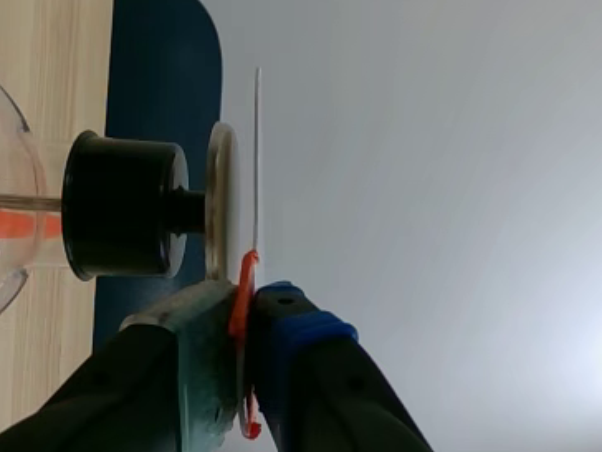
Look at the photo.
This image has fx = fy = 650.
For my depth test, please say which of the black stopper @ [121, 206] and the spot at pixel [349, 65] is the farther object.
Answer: The spot at pixel [349, 65]
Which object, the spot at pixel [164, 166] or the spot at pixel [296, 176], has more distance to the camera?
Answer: The spot at pixel [296, 176]
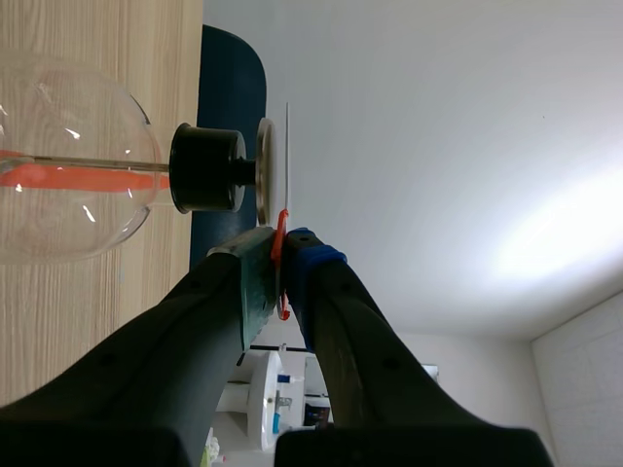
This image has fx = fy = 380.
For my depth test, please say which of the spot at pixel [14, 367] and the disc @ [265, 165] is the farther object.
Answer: The spot at pixel [14, 367]
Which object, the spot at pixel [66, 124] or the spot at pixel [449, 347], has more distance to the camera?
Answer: The spot at pixel [449, 347]
